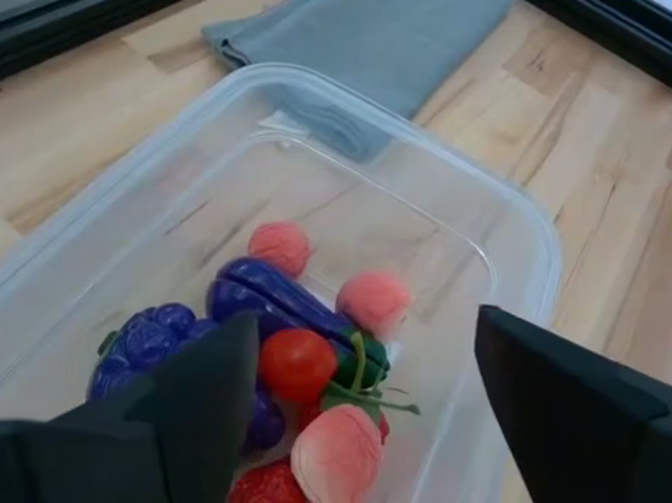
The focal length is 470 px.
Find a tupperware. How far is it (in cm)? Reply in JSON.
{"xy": [408, 213], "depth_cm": 25.2}
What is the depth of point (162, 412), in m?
0.06
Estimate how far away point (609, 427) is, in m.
0.06
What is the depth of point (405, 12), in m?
0.32
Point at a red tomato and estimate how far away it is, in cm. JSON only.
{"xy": [298, 363], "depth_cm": 15.1}
